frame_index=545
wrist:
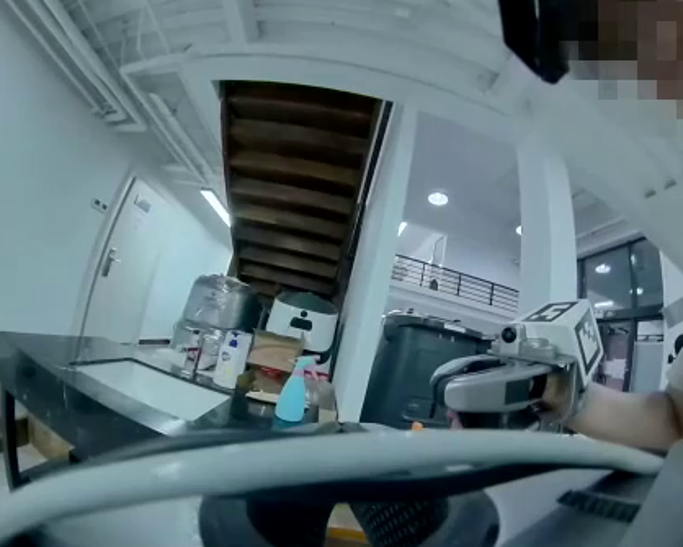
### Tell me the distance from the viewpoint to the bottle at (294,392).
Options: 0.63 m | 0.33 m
0.63 m

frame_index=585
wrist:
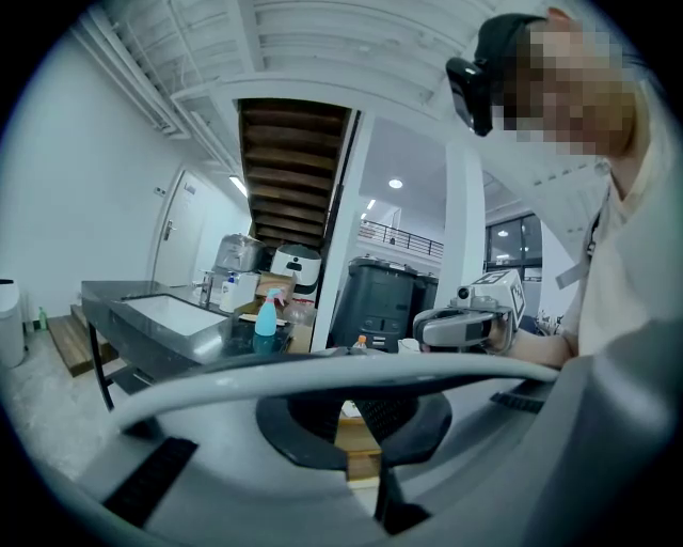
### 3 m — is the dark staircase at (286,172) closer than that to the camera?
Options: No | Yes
Yes

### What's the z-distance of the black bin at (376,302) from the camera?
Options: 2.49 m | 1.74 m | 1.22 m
1.22 m

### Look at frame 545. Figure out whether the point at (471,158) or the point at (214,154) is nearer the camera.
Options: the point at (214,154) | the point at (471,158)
the point at (214,154)

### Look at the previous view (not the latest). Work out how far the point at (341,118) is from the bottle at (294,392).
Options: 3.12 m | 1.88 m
1.88 m

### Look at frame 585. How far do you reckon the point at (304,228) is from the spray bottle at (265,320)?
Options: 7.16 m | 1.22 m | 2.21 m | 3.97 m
2.21 m

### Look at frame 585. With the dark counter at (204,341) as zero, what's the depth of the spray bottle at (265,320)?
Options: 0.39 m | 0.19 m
0.19 m

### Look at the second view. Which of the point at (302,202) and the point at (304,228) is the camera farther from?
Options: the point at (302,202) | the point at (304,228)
the point at (304,228)

